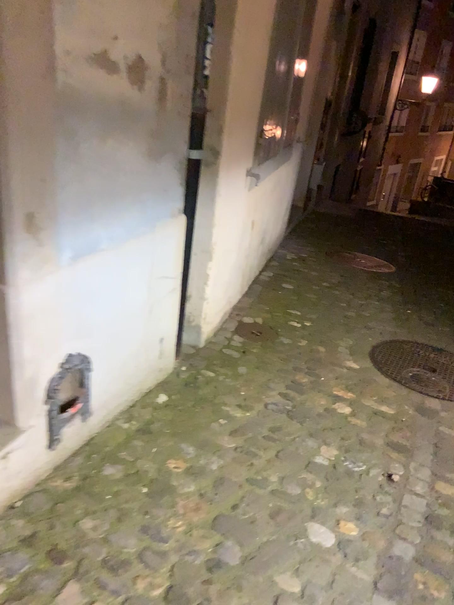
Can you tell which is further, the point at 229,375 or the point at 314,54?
the point at 314,54

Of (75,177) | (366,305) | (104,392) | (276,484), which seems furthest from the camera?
(366,305)

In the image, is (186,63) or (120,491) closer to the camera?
(120,491)

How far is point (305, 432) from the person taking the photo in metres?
2.19

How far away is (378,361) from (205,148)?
5.35 ft

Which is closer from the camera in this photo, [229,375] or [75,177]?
[75,177]

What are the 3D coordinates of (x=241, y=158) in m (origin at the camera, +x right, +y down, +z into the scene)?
(0.08, -0.76, 2.76)

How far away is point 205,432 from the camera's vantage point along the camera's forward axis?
2.06 meters

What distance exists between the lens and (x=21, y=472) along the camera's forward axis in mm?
1602

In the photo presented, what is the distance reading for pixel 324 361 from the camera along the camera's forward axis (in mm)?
2867

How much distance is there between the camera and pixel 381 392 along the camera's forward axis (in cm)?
265

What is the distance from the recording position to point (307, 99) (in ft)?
15.6

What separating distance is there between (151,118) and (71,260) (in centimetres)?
59

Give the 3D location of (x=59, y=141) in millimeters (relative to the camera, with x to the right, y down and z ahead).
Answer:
(-455, -420, 1365)

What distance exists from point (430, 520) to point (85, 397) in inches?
52.3

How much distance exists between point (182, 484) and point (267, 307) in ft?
6.18

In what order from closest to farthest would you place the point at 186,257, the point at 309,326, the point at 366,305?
the point at 186,257 < the point at 309,326 < the point at 366,305

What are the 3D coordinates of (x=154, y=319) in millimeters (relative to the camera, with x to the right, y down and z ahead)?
(-320, 102, 2219)

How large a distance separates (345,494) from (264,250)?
2.65m

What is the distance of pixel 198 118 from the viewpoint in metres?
2.08

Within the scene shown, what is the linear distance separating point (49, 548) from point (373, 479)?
121 centimetres

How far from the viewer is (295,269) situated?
442 cm

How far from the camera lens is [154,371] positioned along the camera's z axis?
2.34m
